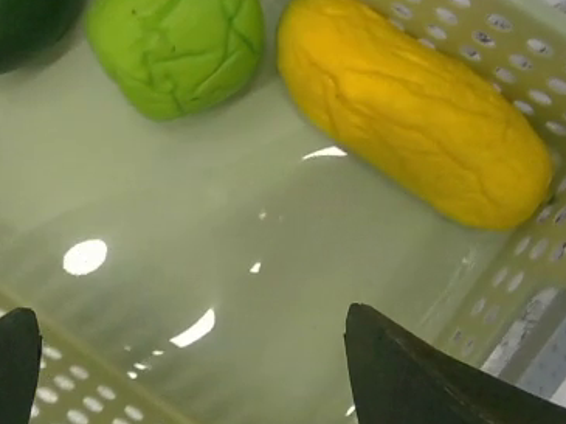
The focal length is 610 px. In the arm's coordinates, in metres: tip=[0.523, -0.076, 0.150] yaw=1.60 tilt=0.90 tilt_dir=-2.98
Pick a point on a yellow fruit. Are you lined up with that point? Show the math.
Yellow fruit: at (405, 106)
Where the gripper would land if it went straight down: (246, 288)
Offset right in the image ≈ 0.063 m
Offset up in the image ≈ 0.068 m
Image right, in the arm's axes = (cos(yaw), sin(yaw)) = (cos(1.60), sin(1.60)) = (-0.029, 1.000)
Image up, in the arm's axes = (-sin(yaw), cos(yaw)) = (-1.000, -0.029)
Move = offset right × image right + offset up × image up = 0.063 × (-0.029, 1.000) + 0.068 × (-1.000, -0.029) = (-0.070, 0.061) m
New position = tip + move = (0.523, -0.076) + (-0.070, 0.061) = (0.453, -0.015) m
Distance to move = √((-0.070)² + 0.061²) = 0.093 m
Lined up (within 0.02 m)? 0.093 ≥ 0.02, so no
